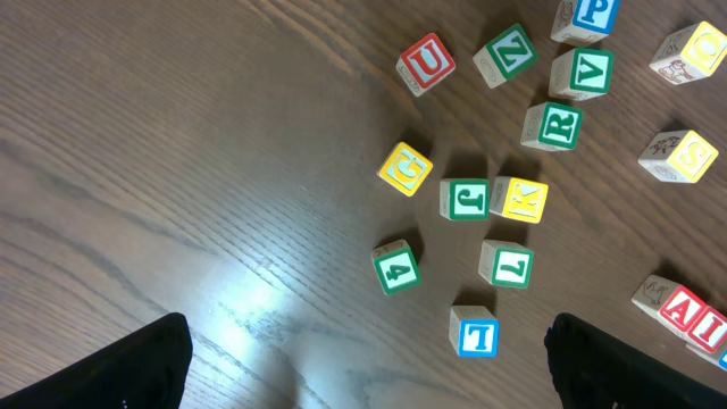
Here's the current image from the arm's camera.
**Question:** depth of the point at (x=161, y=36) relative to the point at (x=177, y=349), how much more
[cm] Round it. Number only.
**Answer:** 19

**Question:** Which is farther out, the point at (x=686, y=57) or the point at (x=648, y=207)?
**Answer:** point at (x=648, y=207)

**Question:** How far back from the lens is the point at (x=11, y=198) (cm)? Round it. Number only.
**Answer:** 29

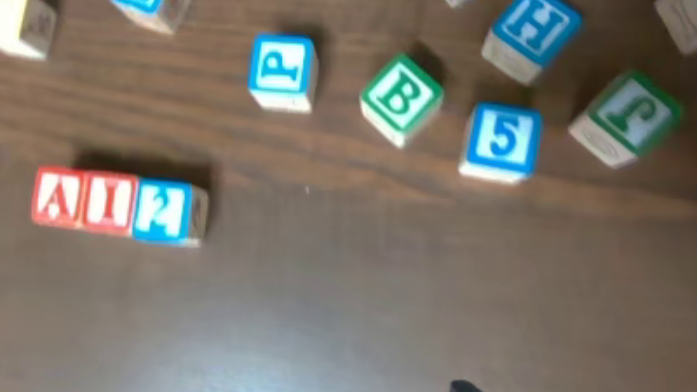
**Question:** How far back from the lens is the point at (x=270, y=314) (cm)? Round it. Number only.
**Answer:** 30

